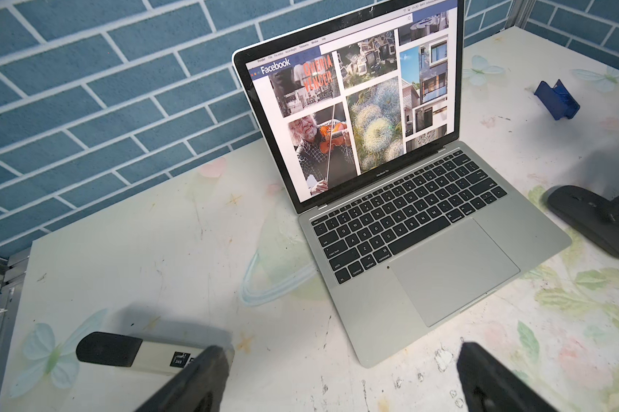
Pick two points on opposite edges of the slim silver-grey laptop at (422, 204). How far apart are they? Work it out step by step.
Real size ≈ 34.6 cm
Endpoints: (345, 14), (465, 308)
Size in pixels = sqrt((465 - 345)^2 + (308 - 14)^2) = 318 px
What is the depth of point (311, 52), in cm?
27.8
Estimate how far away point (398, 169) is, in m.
0.405
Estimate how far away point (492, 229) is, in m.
0.335
